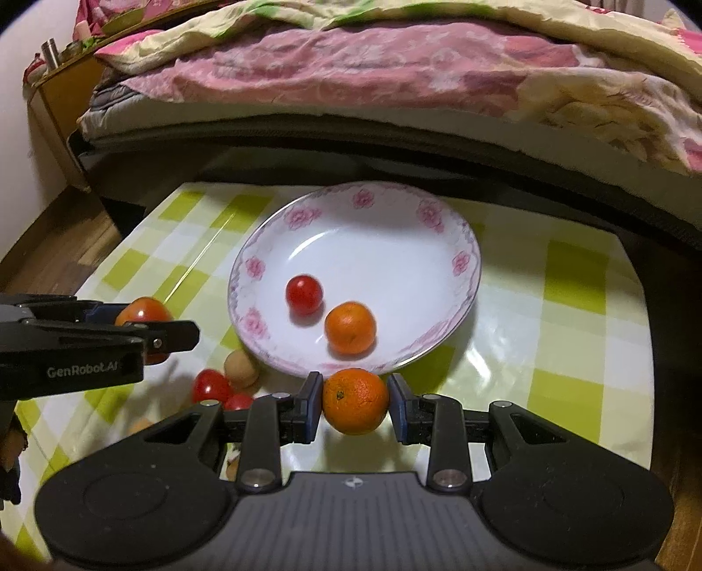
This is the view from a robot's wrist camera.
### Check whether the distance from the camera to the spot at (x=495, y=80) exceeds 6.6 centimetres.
Yes.

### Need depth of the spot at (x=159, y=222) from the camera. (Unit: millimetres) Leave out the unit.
361

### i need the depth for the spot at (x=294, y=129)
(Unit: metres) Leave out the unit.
0.300

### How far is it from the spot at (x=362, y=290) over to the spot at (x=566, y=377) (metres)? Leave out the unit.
0.159

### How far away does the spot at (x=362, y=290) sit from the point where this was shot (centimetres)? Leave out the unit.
24.1

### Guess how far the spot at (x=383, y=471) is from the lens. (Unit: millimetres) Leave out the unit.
170

